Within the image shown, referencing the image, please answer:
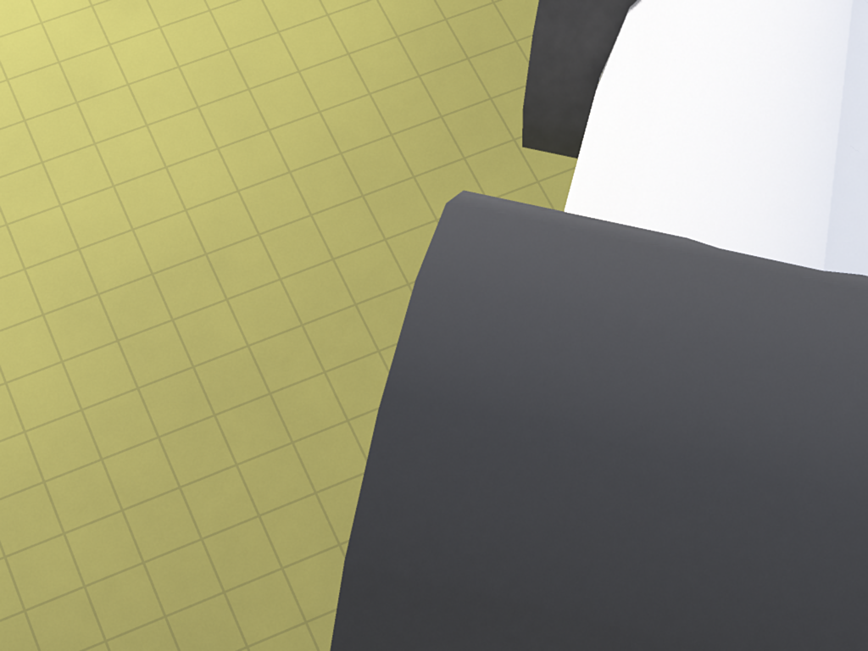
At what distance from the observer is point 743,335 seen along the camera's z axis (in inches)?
12.21

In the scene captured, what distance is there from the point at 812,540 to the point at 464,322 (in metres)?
0.065

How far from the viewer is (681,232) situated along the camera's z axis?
0.353 m

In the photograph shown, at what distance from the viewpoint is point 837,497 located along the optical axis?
29.5 centimetres

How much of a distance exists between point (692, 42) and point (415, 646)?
15.9cm

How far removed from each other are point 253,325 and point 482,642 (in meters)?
0.352

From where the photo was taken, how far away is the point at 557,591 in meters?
0.297

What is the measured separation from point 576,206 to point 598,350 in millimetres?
88

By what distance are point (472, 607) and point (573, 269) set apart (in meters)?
0.060

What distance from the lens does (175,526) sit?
0.607 meters

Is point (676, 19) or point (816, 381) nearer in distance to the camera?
point (816, 381)

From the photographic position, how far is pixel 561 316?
0.309 m

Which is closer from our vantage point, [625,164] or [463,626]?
[463,626]

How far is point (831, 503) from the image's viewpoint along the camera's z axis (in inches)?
11.58

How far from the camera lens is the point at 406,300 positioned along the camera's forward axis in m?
0.648

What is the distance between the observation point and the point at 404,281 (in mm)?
651

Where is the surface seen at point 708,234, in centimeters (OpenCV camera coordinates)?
(5.0, -1.7, 35.0)

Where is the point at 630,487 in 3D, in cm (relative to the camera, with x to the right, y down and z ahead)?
(3.1, 2.5, 29.7)

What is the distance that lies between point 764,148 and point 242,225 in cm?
32.2

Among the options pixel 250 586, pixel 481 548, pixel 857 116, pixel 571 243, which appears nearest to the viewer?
pixel 481 548

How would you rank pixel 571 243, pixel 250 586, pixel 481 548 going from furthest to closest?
pixel 250 586 → pixel 571 243 → pixel 481 548

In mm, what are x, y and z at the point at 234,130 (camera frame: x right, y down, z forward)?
(-71, -70, 681)
